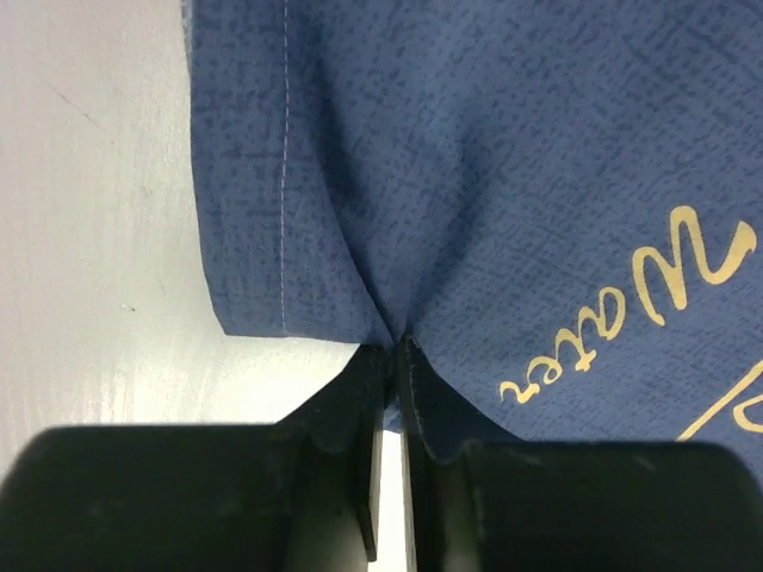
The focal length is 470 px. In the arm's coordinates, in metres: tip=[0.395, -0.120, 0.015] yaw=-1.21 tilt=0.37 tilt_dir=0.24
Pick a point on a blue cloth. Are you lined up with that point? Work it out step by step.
Blue cloth: at (485, 178)
Spot straight below the gripper: (390, 346)
Offset right in the image ≈ 0.024 m
Offset up in the image ≈ 0.056 m
Image right, in the arm's axes = (cos(yaw), sin(yaw)) = (cos(-1.21), sin(-1.21)) = (0.353, -0.936)
Image up, in the arm's axes = (-sin(yaw), cos(yaw)) = (0.936, 0.353)
Move = offset right × image right + offset up × image up = 0.024 × (0.353, -0.936) + 0.056 × (0.936, 0.353) = (0.061, -0.003) m
Goal = tip + move = (0.395, -0.120) + (0.061, -0.003) = (0.456, -0.123) m
Length of the move = √(0.061² + (-0.003)²) = 0.061 m
Lined up (within 0.02 m)? 0.061 ≥ 0.02, so no
